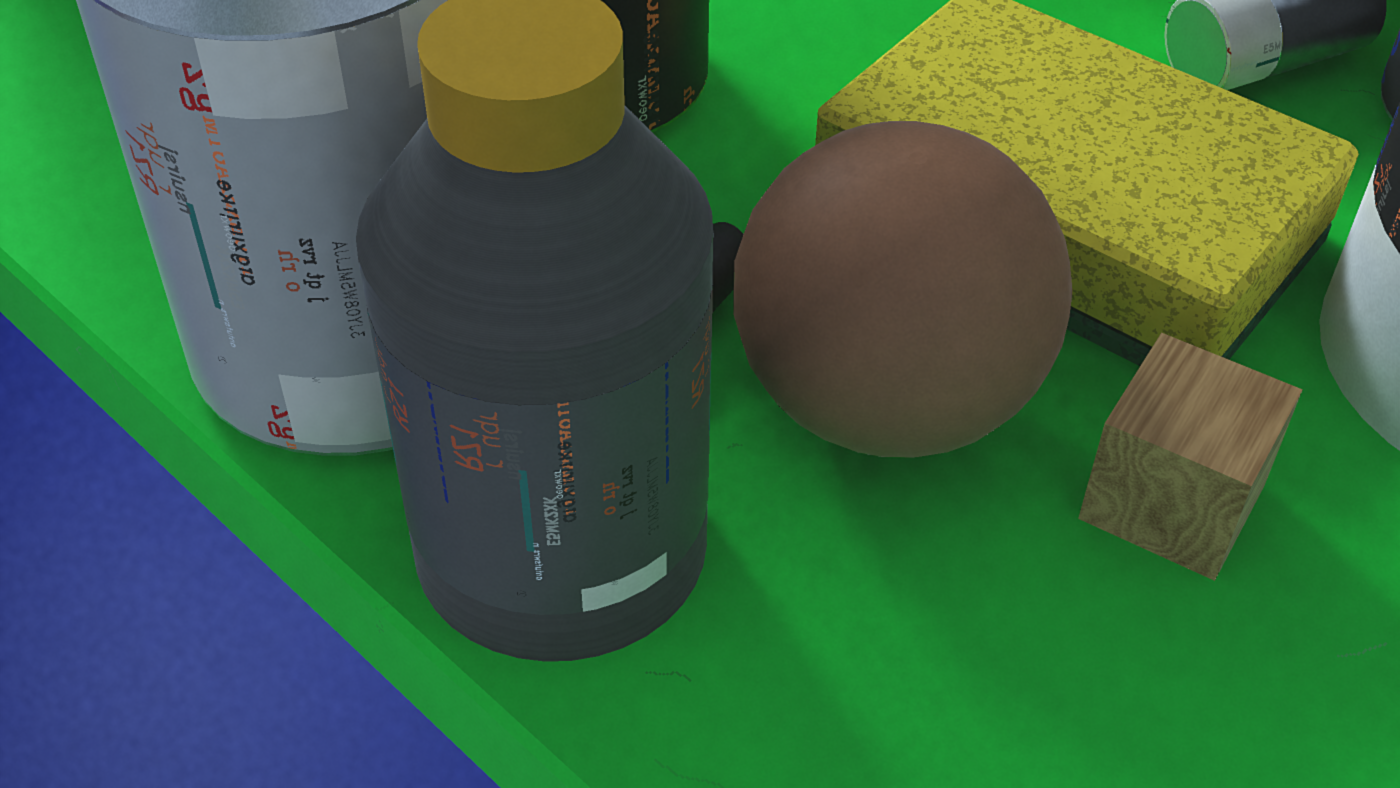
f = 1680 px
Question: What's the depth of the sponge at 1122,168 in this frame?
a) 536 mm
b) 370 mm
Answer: b

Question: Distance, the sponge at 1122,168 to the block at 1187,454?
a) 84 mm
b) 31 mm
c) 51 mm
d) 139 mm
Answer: a

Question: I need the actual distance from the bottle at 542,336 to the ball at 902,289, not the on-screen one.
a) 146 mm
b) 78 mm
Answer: b

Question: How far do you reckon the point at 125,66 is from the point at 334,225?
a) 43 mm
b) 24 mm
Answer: a

